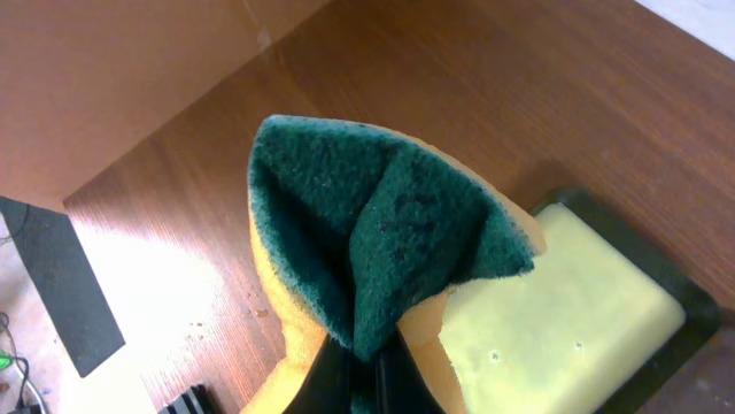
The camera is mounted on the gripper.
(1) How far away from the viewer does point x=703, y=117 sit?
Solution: Estimated at 44.1 centimetres.
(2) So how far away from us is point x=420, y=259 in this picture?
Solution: 8.4 centimetres or so.
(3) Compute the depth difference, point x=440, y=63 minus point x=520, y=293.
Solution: Point x=440, y=63 sits 12.1 centimetres further back.
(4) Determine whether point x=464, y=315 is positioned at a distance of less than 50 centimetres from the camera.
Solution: Yes
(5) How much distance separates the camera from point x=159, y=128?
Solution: Estimated at 56.3 centimetres.
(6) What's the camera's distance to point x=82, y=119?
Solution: Depth: 47.9 centimetres.
